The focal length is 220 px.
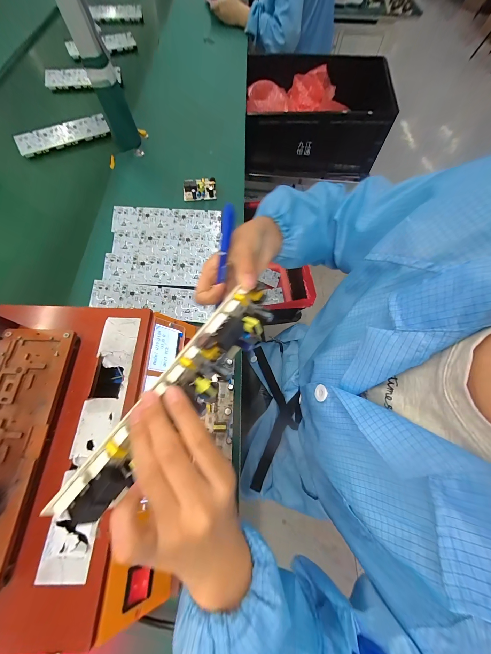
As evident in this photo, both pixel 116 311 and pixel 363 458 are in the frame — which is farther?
pixel 116 311

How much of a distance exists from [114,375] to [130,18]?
1471mm

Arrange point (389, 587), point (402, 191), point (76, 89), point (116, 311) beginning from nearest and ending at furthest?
point (389, 587), point (402, 191), point (116, 311), point (76, 89)

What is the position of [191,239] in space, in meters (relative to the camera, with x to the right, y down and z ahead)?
(-0.117, -0.188, 0.465)

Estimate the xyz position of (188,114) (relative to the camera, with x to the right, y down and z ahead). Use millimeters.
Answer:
(-290, -1090, 1108)

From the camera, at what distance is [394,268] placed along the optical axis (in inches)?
9.14

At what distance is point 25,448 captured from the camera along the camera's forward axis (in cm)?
24.8

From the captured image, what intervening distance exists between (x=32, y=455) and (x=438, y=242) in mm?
473

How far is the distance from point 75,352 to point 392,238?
1.395 feet

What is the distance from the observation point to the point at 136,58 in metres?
0.81

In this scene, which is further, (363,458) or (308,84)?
(308,84)

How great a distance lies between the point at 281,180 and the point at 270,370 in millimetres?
877

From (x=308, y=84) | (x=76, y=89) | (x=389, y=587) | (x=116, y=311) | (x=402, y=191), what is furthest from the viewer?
(x=308, y=84)

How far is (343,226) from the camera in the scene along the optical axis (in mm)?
329

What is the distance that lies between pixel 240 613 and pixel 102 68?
0.87 m

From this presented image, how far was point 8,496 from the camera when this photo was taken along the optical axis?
0.23 metres

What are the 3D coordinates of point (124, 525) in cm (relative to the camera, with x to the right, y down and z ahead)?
(-6.9, 11.4, 12.4)

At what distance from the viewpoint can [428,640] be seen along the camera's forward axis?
5.52 inches

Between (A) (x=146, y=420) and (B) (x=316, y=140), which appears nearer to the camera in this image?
(A) (x=146, y=420)

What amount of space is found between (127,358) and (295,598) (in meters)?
0.32

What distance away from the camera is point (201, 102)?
1022mm

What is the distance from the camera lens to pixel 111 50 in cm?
78.0

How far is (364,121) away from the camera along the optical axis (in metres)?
0.77
